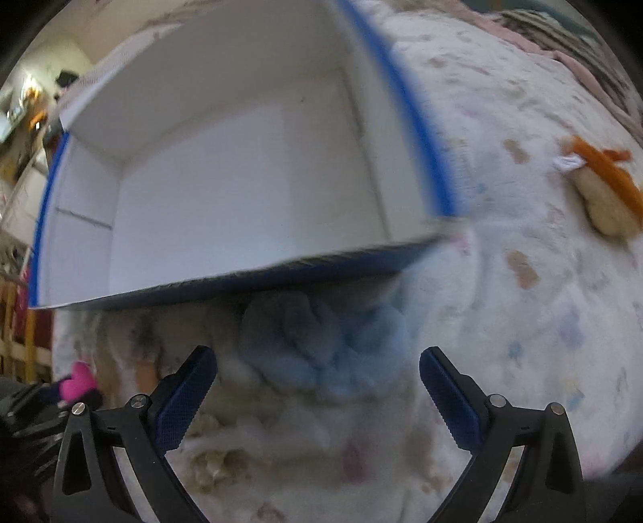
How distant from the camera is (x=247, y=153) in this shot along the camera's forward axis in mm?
196

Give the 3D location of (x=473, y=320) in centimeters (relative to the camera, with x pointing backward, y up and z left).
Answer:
(-12.9, -2.5, -9.4)

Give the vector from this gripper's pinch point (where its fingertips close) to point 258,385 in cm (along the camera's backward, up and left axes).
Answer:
(-2.4, -3.6, 4.3)

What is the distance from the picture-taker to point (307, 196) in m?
0.178

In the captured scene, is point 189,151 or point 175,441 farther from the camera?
point 189,151

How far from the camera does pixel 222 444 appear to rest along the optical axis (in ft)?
0.465

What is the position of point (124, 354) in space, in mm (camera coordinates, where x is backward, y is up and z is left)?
(-190, -79, 204)

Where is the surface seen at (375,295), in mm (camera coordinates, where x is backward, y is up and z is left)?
(-155, -10, -36)

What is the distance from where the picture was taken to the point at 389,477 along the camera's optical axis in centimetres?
10.9

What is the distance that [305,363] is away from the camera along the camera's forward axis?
0.407ft

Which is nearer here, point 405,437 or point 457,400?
point 457,400

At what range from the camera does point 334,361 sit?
0.397 ft

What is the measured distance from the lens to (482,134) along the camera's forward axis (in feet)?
0.526

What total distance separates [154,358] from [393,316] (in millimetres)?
191

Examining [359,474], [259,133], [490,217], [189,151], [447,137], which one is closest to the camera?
[359,474]

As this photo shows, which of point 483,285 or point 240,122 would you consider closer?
point 483,285

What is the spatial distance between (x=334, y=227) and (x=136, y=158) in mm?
308

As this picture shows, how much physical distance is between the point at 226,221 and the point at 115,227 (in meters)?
0.200

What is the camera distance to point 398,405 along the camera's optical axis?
0.124 meters

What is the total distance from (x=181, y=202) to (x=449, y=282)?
0.786 feet

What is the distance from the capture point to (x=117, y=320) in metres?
0.205

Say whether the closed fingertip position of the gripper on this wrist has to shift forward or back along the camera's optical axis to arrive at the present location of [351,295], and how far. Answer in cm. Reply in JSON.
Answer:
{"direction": "forward", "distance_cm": 3.0}

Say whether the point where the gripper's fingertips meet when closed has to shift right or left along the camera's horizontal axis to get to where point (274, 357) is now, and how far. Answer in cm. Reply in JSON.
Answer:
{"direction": "left", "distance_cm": 2.5}

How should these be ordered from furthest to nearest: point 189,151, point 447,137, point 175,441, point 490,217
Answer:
point 189,151, point 447,137, point 490,217, point 175,441

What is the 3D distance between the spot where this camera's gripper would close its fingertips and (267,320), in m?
0.034

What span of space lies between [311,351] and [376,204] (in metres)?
0.108

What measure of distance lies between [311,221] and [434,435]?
0.537 feet
